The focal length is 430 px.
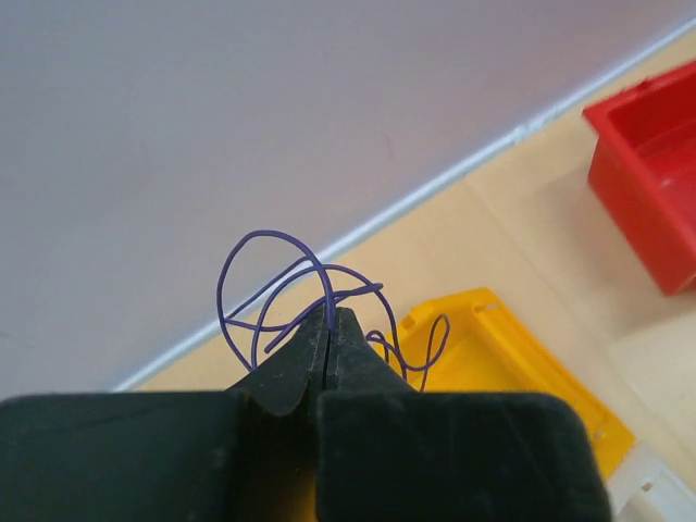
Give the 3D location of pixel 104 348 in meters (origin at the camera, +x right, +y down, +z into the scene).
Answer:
(-0.208, 0.069, 0.356)

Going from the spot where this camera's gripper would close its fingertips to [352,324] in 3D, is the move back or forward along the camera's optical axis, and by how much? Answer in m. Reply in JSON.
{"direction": "back", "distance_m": 0.027}

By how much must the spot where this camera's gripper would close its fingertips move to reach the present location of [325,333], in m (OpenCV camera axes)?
(-0.001, 0.001, -0.036)

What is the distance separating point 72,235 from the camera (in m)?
0.254

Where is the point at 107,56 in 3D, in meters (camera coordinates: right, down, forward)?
(-0.109, -0.094, 0.188)

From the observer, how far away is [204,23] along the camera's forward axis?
7.64 inches

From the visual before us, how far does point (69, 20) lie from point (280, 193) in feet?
0.501

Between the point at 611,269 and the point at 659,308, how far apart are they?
37 millimetres

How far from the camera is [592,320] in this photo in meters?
0.281

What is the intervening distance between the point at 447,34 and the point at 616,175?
136 mm

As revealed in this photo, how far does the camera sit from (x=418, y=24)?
24.1 cm

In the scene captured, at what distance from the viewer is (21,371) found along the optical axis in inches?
13.16

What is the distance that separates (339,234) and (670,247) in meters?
0.231

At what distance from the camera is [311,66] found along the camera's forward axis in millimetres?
235

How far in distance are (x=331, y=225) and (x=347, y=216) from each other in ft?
0.051

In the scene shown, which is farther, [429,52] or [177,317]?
[177,317]

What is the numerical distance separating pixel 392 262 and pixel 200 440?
0.319m

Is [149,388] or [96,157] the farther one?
[149,388]

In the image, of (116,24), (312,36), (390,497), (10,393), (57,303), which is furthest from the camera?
(10,393)

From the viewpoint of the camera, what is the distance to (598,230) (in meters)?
0.301

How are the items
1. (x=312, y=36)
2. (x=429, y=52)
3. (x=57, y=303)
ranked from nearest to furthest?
(x=312, y=36), (x=429, y=52), (x=57, y=303)

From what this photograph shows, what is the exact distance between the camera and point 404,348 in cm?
25.0

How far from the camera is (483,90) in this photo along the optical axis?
30.6cm

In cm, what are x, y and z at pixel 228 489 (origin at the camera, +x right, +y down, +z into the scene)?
(-1.1, 1.9, 3.7)

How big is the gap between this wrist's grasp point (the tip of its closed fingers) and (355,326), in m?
0.029

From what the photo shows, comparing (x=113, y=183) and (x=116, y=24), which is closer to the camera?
(x=116, y=24)

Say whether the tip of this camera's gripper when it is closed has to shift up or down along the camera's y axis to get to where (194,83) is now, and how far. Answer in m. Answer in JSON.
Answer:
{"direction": "up", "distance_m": 0.109}
